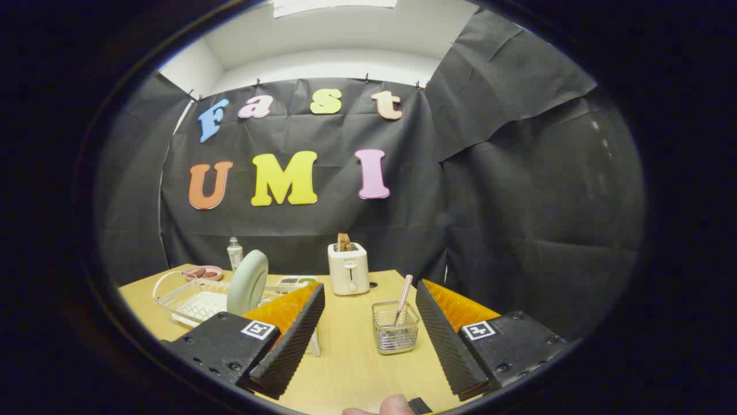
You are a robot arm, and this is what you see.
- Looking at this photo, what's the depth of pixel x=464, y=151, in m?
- Pixel x=464, y=151 sits about 0.824 meters away.
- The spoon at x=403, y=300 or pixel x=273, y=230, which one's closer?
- The spoon at x=403, y=300 is the nearer one.
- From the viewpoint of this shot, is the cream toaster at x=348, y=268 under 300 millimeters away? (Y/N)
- N
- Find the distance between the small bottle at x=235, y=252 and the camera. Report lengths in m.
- The camera is 0.529 meters from the small bottle at x=235, y=252.
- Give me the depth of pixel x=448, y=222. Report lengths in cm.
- It's about 102.8 centimeters away.
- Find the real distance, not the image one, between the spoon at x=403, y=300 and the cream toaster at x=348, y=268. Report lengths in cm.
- Close to 26.1 centimeters.
